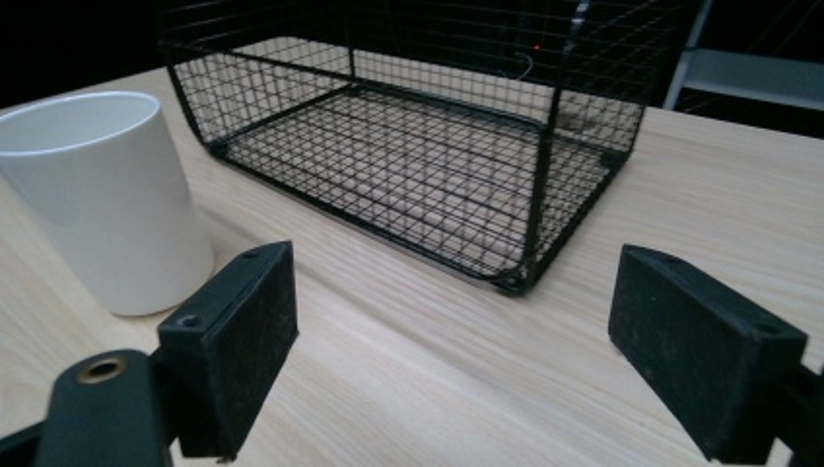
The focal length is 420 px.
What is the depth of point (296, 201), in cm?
32.2
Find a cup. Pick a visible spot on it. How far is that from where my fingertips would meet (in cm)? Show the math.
Where the fingertips would meet: pixel (444, 258), depth ≈ 11.2 cm
Cup: pixel (90, 162), depth ≈ 17.5 cm
Forward = object depth - fingertip depth = 17.5 - 11.2 = 6.3 cm
Right of the fingertips ≈ -14.3 cm
Down from the fingertips ≈ -3.6 cm
Total distance = √(forward² + right² + down²) = √(6.3² + (-14.3)² + (-3.6)²) = 16.0 cm
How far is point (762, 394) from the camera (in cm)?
6.4
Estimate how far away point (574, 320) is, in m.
0.225
